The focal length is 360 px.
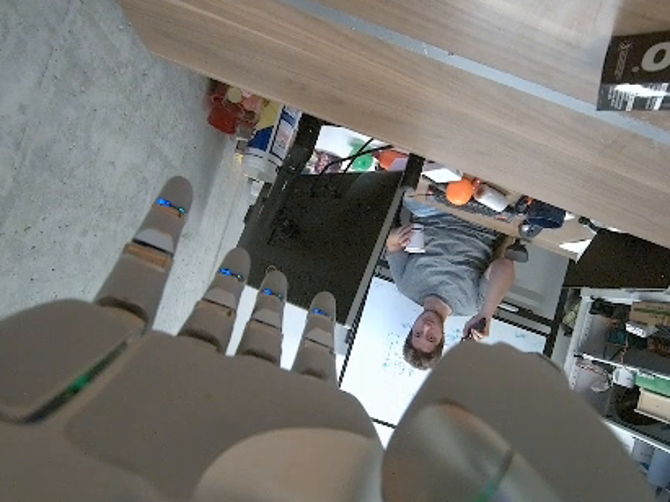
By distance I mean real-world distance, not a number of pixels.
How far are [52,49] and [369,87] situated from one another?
0.404 m

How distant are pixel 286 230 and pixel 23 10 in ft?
2.251

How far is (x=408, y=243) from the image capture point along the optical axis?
1707mm

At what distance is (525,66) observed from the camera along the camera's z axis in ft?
1.317

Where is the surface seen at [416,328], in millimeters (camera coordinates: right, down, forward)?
(410, 367, 1823)

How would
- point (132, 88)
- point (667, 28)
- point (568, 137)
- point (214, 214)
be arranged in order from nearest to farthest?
1. point (667, 28)
2. point (568, 137)
3. point (132, 88)
4. point (214, 214)

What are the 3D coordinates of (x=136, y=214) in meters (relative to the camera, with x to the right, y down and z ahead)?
(-0.427, -0.071, 0.766)

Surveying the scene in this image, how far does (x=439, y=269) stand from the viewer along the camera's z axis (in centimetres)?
174.6

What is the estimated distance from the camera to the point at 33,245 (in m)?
0.503

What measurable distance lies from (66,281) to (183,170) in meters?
0.433

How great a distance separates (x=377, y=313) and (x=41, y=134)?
6.050ft

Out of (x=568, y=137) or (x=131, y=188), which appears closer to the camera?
(x=568, y=137)

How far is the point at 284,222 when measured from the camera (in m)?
1.012

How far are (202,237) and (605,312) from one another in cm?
248.2

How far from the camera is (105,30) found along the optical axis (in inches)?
20.92

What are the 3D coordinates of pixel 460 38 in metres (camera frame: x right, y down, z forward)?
(0.130, -0.204, 0.396)

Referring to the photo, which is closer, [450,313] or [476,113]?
[476,113]

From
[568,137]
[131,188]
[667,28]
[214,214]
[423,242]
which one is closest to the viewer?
[667,28]

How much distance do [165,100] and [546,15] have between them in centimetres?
69.2

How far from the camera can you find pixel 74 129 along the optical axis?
0.522 metres

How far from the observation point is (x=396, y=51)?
44.1 cm

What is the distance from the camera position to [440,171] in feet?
3.428

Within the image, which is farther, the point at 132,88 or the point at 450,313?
the point at 450,313
